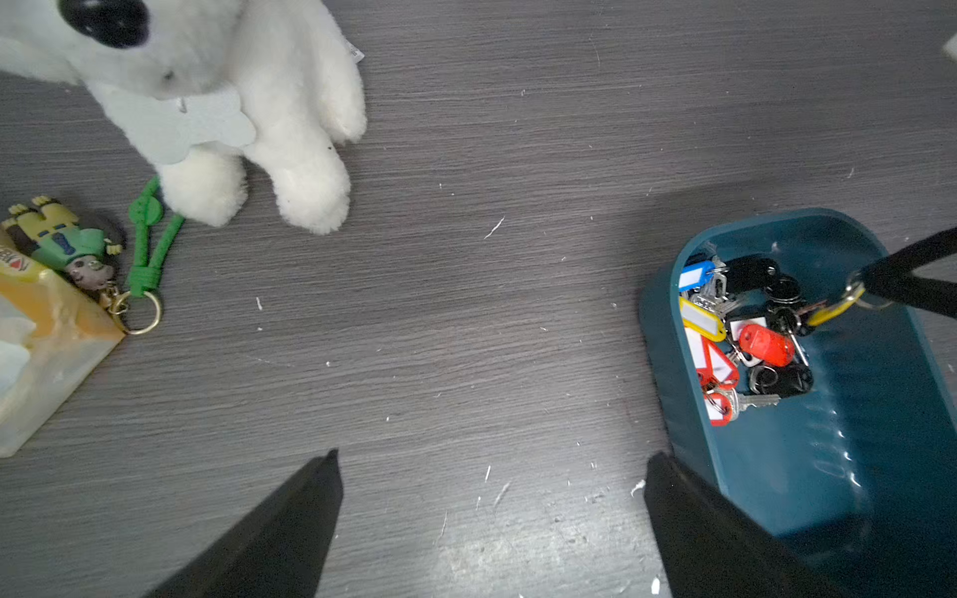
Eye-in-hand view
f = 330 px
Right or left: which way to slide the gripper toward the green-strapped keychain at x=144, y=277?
Left
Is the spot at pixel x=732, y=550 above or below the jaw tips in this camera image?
Below
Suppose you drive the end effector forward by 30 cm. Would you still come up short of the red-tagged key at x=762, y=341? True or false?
False
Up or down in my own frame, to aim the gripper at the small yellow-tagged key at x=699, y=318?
Down
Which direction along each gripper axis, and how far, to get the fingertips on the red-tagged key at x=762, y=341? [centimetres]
Right 21.4 cm; down 6.2 cm; forward 15.0 cm
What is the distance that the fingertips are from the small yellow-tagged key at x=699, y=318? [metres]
~0.232 m
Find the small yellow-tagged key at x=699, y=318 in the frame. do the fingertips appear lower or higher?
Lower
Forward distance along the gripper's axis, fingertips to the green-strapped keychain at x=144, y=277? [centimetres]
~15.7 cm
